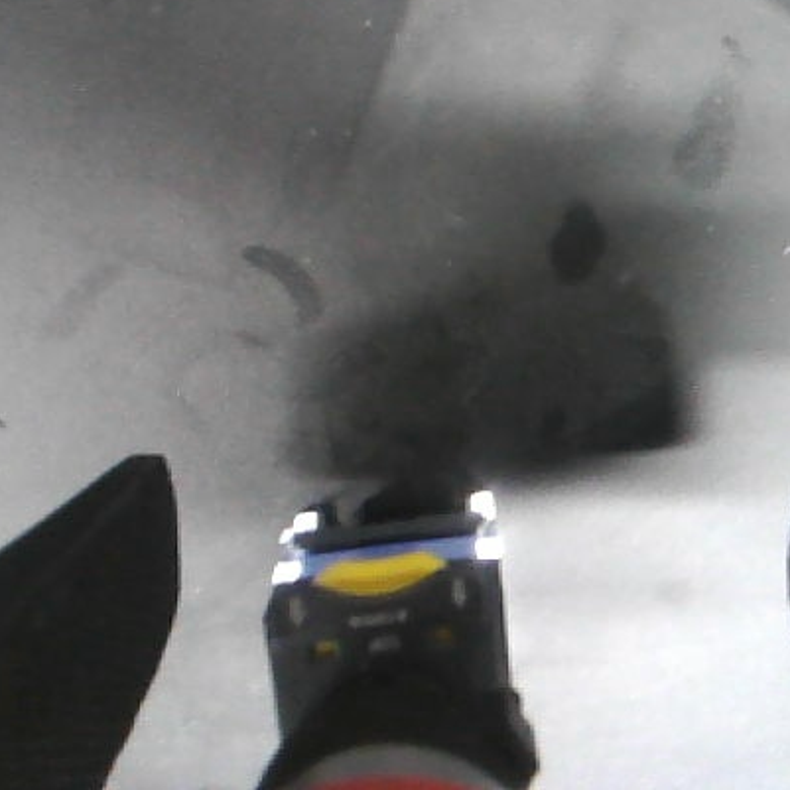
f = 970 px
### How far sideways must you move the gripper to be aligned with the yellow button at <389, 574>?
left by 0.4 in

